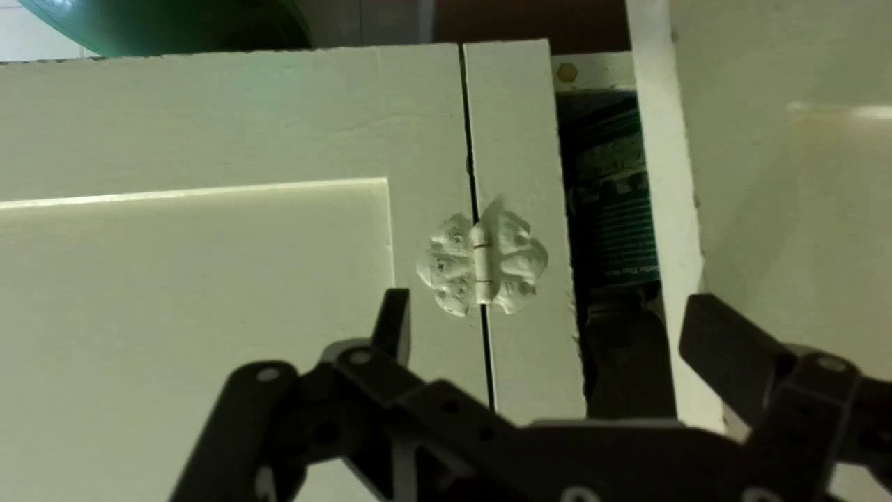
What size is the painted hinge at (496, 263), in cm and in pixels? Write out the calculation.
Physical size ≈ 6.5 cm
Opposite edges: (416, 268), (547, 260)
Apparent size = sqrt((547 - 416)^2 + (268 - 260)^2) = 131 px
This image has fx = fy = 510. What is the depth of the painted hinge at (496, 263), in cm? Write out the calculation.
Distance from the camera = focal length * physical size / apparent size = 510 * 6.5 / 131 = 25.3 cm
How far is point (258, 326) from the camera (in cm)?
25.3
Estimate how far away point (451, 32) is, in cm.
39.5
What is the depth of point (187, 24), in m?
0.41
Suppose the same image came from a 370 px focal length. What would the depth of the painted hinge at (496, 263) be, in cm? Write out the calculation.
Distance from the camera = focal length * physical size / apparent size = 370 * 6.5 / 131 = 18.4 cm
